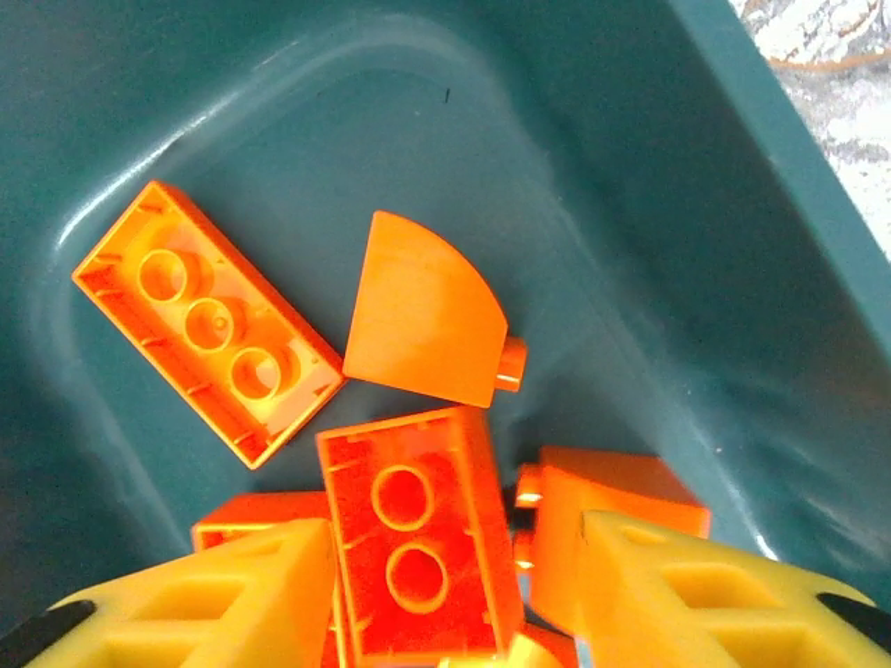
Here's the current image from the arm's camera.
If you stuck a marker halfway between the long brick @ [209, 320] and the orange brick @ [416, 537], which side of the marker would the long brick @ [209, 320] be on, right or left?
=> left
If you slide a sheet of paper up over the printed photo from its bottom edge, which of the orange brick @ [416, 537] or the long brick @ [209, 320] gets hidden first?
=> the orange brick
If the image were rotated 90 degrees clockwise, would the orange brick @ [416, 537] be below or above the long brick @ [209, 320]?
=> below
